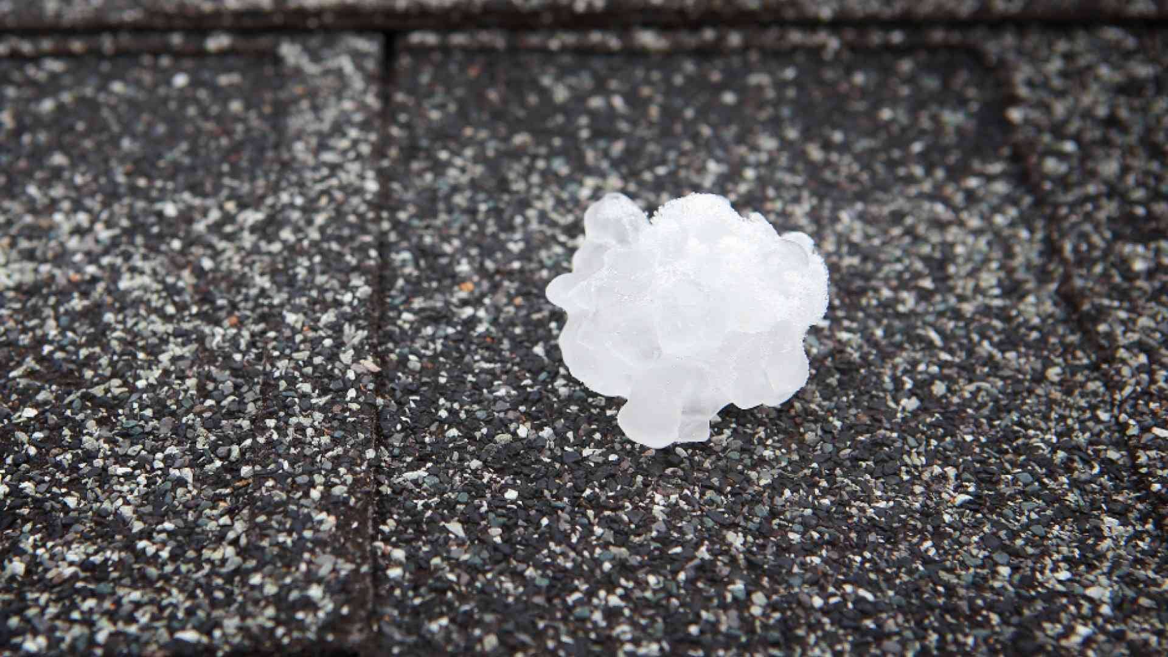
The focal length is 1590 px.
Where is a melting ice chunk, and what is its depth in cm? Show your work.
Position in the image: (687, 311)
Edges: (552, 302), (825, 309)
Size in the image = sqrt((825 - 552)^2 + (309 - 302)^2) = 273 px
Real size: about 4.5 cm
Depth = focal length * real size / size in the image = 1590 * 4.5 / 273 = 26.2 cm
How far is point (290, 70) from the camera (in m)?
0.335
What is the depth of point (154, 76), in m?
0.336
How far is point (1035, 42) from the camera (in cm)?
35.1
